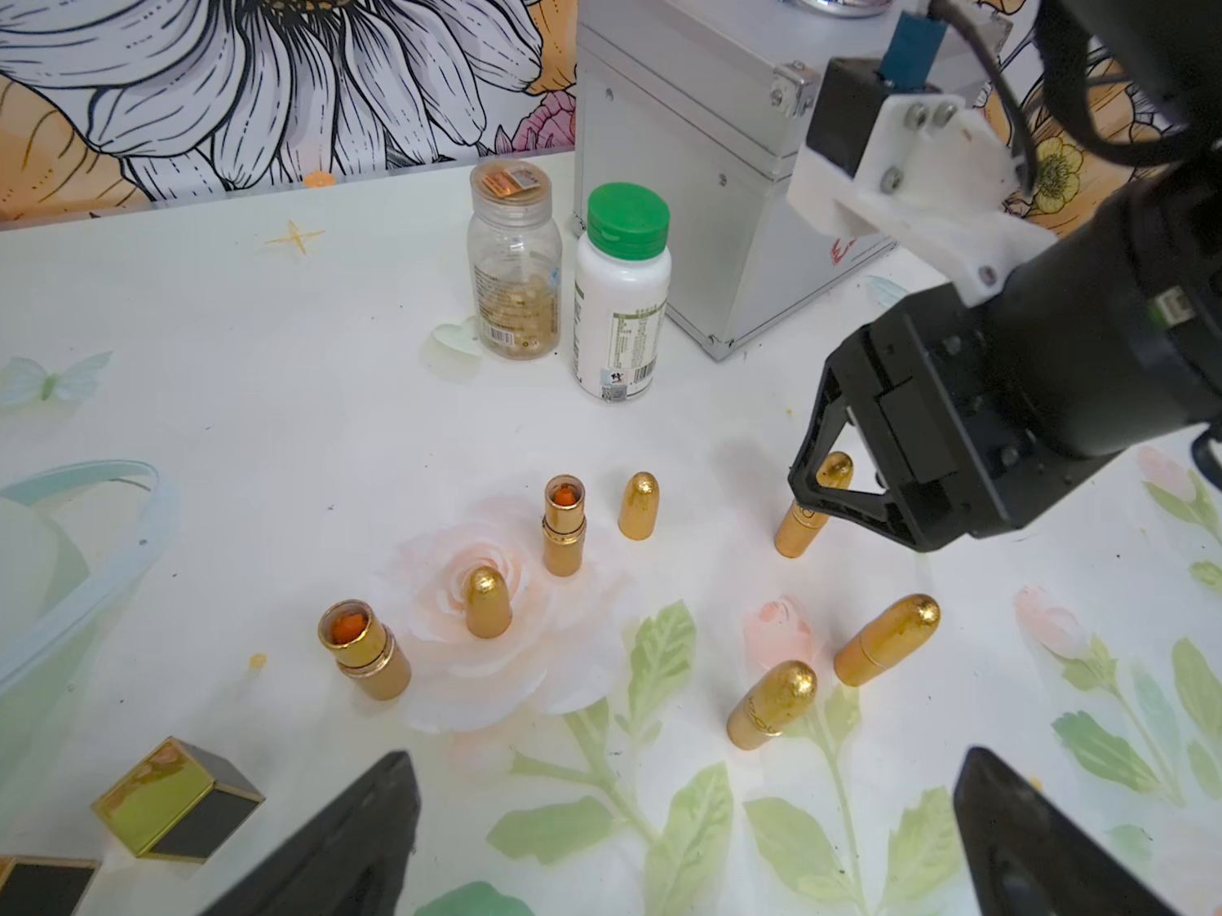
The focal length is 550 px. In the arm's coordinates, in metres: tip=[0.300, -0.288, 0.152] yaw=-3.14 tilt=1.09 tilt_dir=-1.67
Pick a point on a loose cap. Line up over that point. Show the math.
Loose cap: pixel (489, 602)
Spot straight below the gripper: (623, 840)
Offset right in the picture ≈ -0.064 m
Offset up in the picture ≈ 0.078 m
Picture right, in the arm's axes = (cos(yaw), sin(yaw)) = (cos(-3.14), sin(-3.14)) = (-1.000, -0.002)
Picture up, in the arm's axes = (-sin(yaw), cos(yaw)) = (0.002, -1.000)
Move = offset right × picture right + offset up × picture up = -0.064 × (-1.000, -0.002) + 0.078 × (0.002, -1.000) = (0.064, -0.078) m
Goal = tip + move = (0.300, -0.288) + (0.064, -0.078) = (0.364, -0.366) m
Length of the move = √(0.064² + (-0.078)²) = 0.101 m
Lined up before moving (within 0.02 m)? 0.101 ≥ 0.02, so no
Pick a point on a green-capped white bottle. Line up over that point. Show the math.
Green-capped white bottle: pixel (622, 288)
Spot straight below the gripper: (623, 840)
Offset right in the picture ≈ -0.023 m
Offset up in the picture ≈ 0.217 m
Picture right, in the arm's axes = (cos(yaw), sin(yaw)) = (cos(-3.14), sin(-3.14)) = (-1.000, -0.002)
Picture up, in the arm's axes = (-sin(yaw), cos(yaw)) = (0.002, -1.000)
Move = offset right × picture right + offset up × picture up = -0.023 × (-1.000, -0.002) + 0.217 × (0.002, -1.000) = (0.023, -0.217) m
Goal = tip + move = (0.300, -0.288) + (0.023, -0.217) = (0.323, -0.505) m
Length of the move = √(0.023² + (-0.217)²) = 0.218 m
Lined up before moving (within 0.02 m)? 0.218 ≥ 0.02, so no
